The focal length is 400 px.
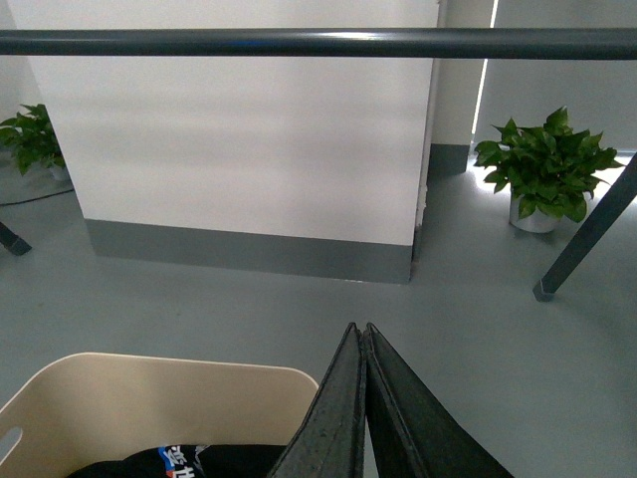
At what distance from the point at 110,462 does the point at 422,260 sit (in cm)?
84.9

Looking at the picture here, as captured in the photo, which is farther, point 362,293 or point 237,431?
point 362,293

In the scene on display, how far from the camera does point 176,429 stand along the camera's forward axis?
571 mm

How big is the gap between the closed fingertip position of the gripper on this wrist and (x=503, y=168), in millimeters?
1235

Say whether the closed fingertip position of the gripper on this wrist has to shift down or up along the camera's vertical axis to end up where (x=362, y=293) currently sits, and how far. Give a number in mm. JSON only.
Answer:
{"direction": "down", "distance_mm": 100}

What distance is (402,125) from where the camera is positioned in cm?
81.2

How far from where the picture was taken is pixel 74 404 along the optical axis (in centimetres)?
52.1

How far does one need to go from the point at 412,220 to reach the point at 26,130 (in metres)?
1.57

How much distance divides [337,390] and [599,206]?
83.4cm

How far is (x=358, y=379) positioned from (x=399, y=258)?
92.5 cm

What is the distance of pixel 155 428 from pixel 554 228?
1239mm

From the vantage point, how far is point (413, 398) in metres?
0.07

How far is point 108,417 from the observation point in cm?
55.3

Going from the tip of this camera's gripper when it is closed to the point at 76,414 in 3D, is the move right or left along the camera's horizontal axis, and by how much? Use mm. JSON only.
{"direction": "left", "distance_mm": 336}

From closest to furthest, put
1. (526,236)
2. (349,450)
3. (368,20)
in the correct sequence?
(349,450)
(368,20)
(526,236)

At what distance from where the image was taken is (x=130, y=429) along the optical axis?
57.2cm

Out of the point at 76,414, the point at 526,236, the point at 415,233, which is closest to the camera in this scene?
the point at 76,414

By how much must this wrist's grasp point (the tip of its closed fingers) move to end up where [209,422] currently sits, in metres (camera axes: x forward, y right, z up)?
(0.457, -0.163, -0.230)

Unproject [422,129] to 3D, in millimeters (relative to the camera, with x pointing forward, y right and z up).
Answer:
(809, 212, 233)

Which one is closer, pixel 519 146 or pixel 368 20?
pixel 368 20

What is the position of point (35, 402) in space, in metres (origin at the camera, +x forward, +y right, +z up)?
(0.473, -0.342, -0.192)

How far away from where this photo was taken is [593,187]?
1.13 meters

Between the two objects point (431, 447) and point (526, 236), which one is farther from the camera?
point (526, 236)

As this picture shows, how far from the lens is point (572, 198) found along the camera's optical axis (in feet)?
3.64

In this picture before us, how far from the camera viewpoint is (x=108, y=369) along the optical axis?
1.679 feet

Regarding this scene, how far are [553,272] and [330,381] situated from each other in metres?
0.96

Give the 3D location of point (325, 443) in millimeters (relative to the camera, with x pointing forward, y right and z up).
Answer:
(63, 1, -32)
